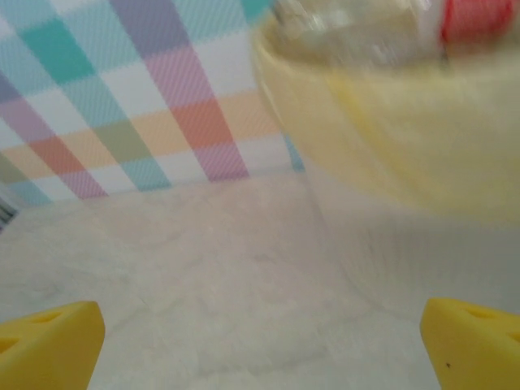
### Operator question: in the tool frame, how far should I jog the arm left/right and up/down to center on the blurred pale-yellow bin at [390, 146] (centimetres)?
Right: 6.8 cm / up: 2.2 cm.

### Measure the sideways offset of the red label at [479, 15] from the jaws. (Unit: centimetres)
Right: 15.3 cm.

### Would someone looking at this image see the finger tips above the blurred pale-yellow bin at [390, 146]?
No.

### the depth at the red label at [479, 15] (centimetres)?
Approximately 22.1 cm.

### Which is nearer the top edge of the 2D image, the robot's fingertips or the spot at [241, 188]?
The spot at [241, 188].

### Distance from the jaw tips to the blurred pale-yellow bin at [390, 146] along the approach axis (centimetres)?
Approximately 9.3 cm.

